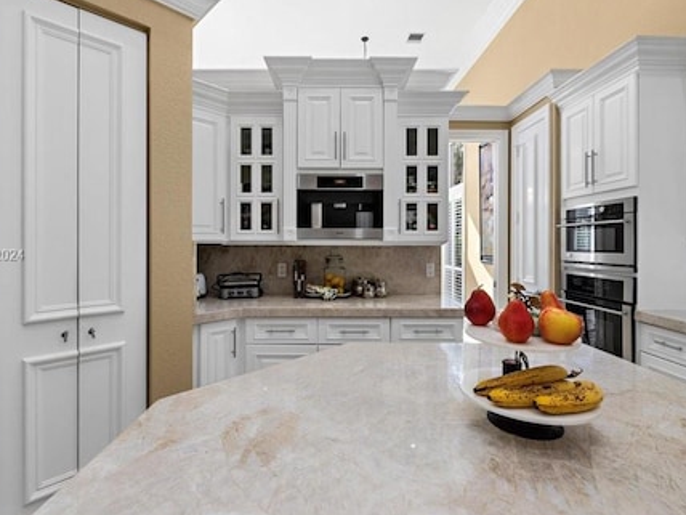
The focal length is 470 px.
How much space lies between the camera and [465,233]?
6.43m

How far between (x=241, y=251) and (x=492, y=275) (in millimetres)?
2503

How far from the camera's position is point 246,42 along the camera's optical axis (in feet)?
17.1

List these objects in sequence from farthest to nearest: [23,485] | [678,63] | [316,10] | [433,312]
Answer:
[316,10]
[433,312]
[678,63]
[23,485]

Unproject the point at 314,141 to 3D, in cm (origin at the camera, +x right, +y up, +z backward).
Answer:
(-21, 85, -348)

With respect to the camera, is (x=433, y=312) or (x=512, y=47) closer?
(x=433, y=312)

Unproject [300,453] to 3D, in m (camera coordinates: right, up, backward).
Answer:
(-0.08, -0.36, -0.86)

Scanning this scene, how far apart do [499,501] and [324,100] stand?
125 inches

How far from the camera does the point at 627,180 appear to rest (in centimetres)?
266

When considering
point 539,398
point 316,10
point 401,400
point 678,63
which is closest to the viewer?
point 539,398

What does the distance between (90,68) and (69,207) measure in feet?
2.09

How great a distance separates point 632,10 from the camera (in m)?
3.00

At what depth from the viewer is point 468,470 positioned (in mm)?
800

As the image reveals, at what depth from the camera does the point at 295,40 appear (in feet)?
17.1

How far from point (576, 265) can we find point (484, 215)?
220 cm

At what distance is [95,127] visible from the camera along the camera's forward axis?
2.12 meters

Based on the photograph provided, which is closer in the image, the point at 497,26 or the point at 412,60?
the point at 412,60

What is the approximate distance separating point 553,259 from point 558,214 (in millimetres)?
328

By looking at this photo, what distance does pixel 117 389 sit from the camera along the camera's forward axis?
7.34ft

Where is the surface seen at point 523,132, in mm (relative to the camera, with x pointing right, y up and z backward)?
(1509, 1050, -4001)

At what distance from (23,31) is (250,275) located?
2161mm

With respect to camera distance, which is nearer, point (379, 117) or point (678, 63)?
point (678, 63)

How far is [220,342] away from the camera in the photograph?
10.1 feet
